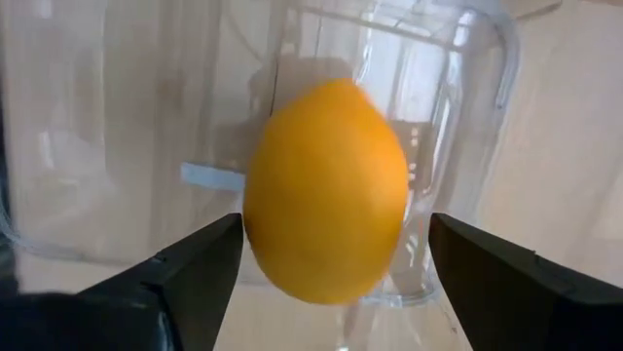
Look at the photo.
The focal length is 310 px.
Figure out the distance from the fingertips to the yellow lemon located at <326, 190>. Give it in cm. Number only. 1.9
